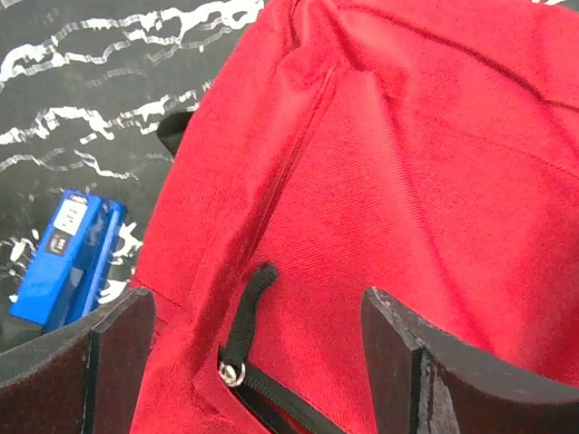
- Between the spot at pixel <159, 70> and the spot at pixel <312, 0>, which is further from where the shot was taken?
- The spot at pixel <159, 70>.
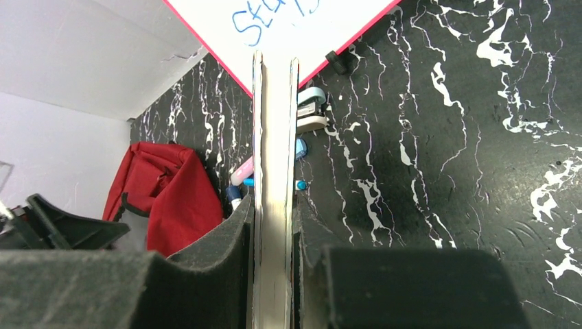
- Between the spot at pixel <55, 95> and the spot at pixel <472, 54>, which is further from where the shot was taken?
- The spot at pixel <55, 95>.
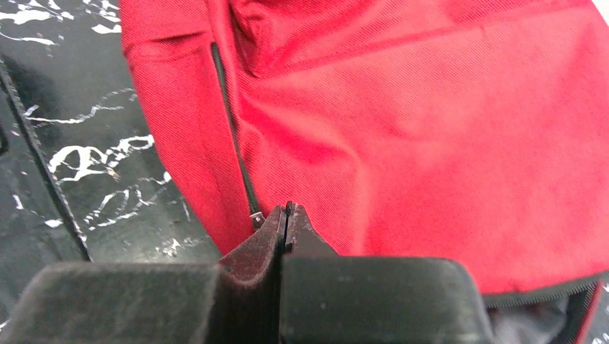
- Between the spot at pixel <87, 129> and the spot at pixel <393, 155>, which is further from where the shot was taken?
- The spot at pixel <87, 129>.
